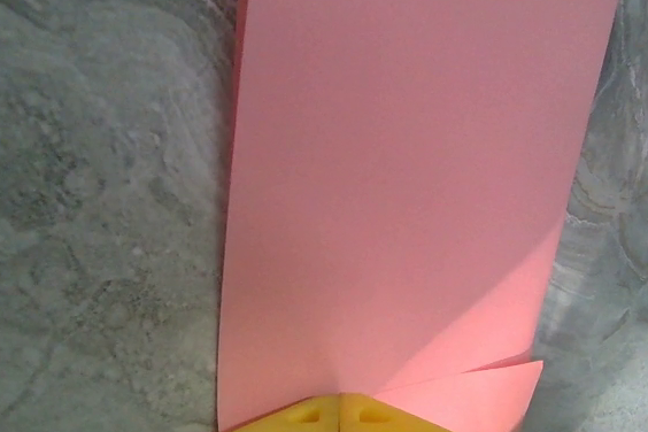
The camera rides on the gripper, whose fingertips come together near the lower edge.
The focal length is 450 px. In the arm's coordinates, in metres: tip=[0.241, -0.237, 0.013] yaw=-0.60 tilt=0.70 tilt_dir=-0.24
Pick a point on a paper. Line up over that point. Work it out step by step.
Paper: pixel (415, 180)
Where the gripper would land: (331, 416)
Error right in the image ~ 0.020 m
Error up in the image ~ 0.049 m
Image right, in the arm's axes = (cos(yaw), sin(yaw)) = (cos(-0.60), sin(-0.60)) = (0.825, -0.565)
Image up, in the arm's axes = (-sin(yaw), cos(yaw)) = (0.565, 0.825)
Move = error right * image right + error up * image up = 0.020 * (0.825, -0.565) + 0.049 * (0.565, 0.825) = (0.044, 0.029) m
Goal = tip + move = (0.241, -0.237) + (0.044, 0.029) = (0.285, -0.208) m
Length of the move = sqrt(0.044**2 + 0.029**2) = 0.053 m
Already lined up (within 0.02 m)? 0.053 >= 0.02, so no
